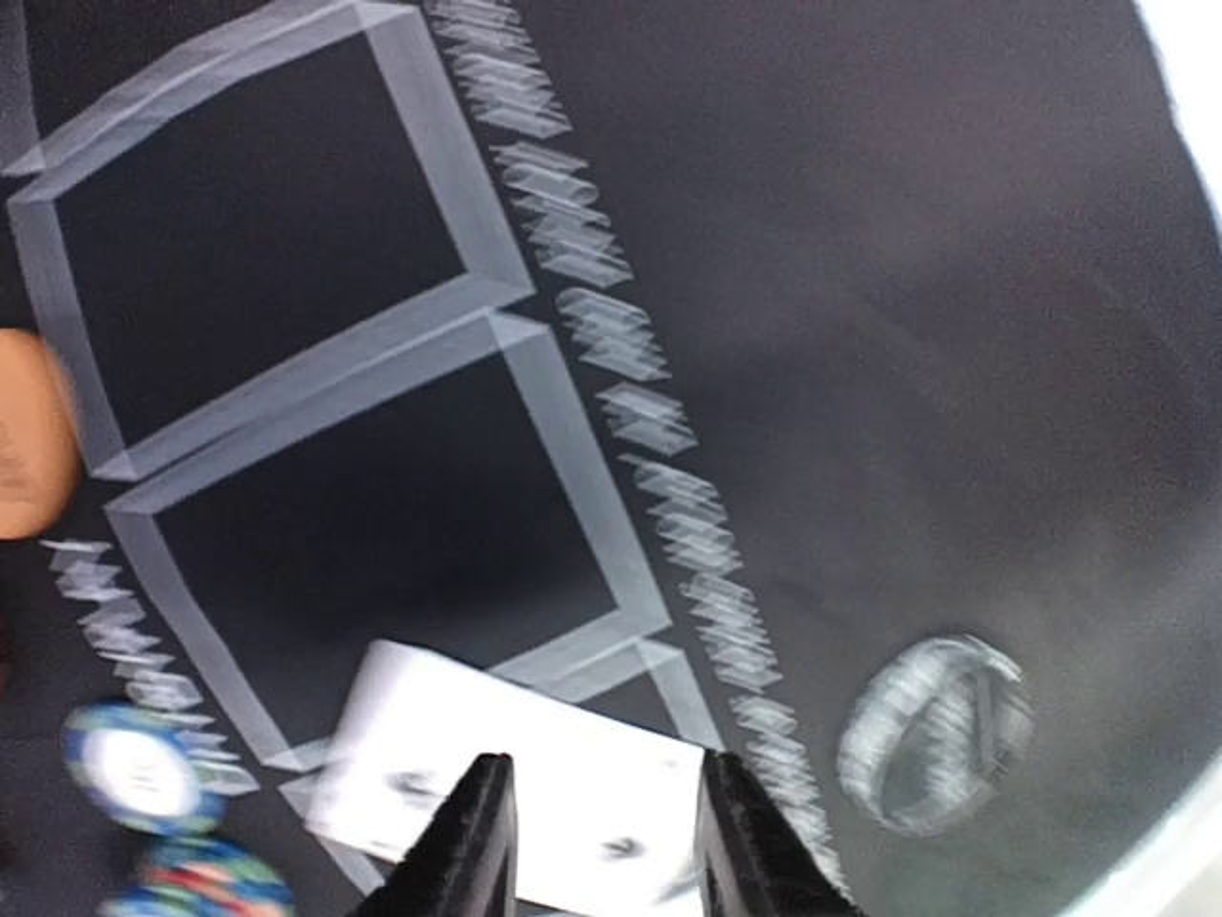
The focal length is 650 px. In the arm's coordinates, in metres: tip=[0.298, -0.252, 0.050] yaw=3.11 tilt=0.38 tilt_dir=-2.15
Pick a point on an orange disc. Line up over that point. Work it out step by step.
Orange disc: at (41, 463)
Where the gripper would land: (567, 662)
Error right in the picture ≈ -0.119 m
Error up in the picture ≈ 0.047 m
Picture right, in the arm's axes = (cos(yaw), sin(yaw)) = (cos(3.11), sin(3.11)) = (-1.000, 0.032)
Picture up, in the arm's axes = (-sin(yaw), cos(yaw)) = (-0.032, -1.000)
Move = error right * picture right + error up * picture up = -0.119 * (-1.000, 0.032) + 0.047 * (-0.032, -1.000) = (0.117, -0.051) m
Target = tip + move = (0.298, -0.252) + (0.117, -0.051) = (0.415, -0.303) m
Length of the move = sqrt(0.117^2 + (-0.051)^2) = 0.128 m
Lined up before moving (within 0.02 m)? 0.128 >= 0.02, so no
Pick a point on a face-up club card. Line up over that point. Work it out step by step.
Face-up club card: at (608, 788)
Where the gripper would land: (567, 662)
Error right in the picture ≈ 0.009 m
Error up in the picture ≈ -0.035 m
Picture right, in the arm's axes = (cos(yaw), sin(yaw)) = (cos(3.11), sin(3.11)) = (-1.000, 0.032)
Picture up, in the arm's axes = (-sin(yaw), cos(yaw)) = (-0.032, -1.000)
Move = error right * picture right + error up * picture up = 0.009 * (-1.000, 0.032) + (-0.035) * (-0.032, -1.000) = (-0.008, 0.035) m
Target = tip + move = (0.298, -0.252) + (-0.008, 0.035) = (0.290, -0.217) m
Length of the move = sqrt((-0.008)^2 + 0.035^2) = 0.036 m
Lined up before moving (within 0.02 m)? 0.036 >= 0.02, so no
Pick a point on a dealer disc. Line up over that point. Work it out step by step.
Dealer disc: at (128, 763)
Where the gripper would land: (567, 662)
Error right in the picture ≈ -0.112 m
Error up in the picture ≈ -0.029 m
Picture right, in the arm's axes = (cos(yaw), sin(yaw)) = (cos(3.11), sin(3.11)) = (-1.000, 0.032)
Picture up, in the arm's axes = (-sin(yaw), cos(yaw)) = (-0.032, -1.000)
Move = error right * picture right + error up * picture up = -0.112 * (-1.000, 0.032) + (-0.029) * (-0.032, -1.000) = (0.113, 0.025) m
Target = tip + move = (0.298, -0.252) + (0.113, 0.025) = (0.411, -0.227) m
Length of the move = sqrt(0.113^2 + 0.025^2) = 0.116 m
Lined up before moving (within 0.02 m)? 0.116 >= 0.02, so no
